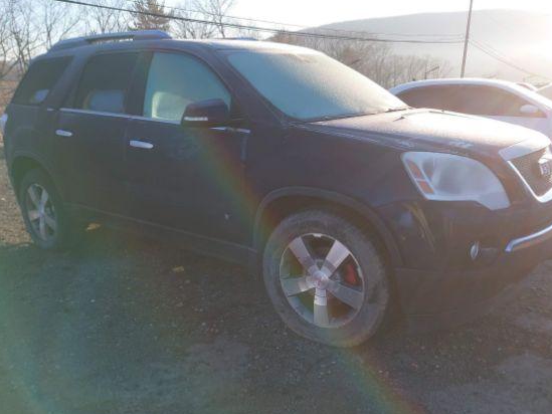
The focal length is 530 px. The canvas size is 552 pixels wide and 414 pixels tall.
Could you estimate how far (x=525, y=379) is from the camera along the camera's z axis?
2.79m

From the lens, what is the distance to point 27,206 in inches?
208

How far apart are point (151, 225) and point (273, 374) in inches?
64.3

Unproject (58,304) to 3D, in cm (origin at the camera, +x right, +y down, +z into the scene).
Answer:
(-162, 73, 395)

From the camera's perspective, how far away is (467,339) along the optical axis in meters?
3.22

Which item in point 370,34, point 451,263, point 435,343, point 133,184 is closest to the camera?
point 451,263

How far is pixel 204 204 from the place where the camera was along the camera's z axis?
357 centimetres

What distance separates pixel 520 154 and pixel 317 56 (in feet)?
6.57

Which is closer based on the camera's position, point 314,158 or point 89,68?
point 314,158

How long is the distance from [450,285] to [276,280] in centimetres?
110

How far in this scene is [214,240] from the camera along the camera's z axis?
3634mm

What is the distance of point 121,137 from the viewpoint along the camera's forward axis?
13.2 ft

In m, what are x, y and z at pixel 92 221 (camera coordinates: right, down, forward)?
(-1.60, 0.13, 4.61)

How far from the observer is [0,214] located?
677 centimetres

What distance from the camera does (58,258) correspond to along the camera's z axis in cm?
498

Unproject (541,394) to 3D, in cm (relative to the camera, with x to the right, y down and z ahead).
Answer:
(136, 96, 265)

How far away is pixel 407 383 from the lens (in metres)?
2.82

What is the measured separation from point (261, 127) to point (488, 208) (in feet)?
4.66

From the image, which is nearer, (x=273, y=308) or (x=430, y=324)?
(x=430, y=324)

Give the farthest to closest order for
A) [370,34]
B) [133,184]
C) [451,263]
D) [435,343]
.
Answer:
[370,34]
[133,184]
[435,343]
[451,263]

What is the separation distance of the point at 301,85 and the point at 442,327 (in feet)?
6.17

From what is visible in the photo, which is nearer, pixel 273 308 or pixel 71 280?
pixel 273 308

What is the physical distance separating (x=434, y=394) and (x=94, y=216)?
312 centimetres
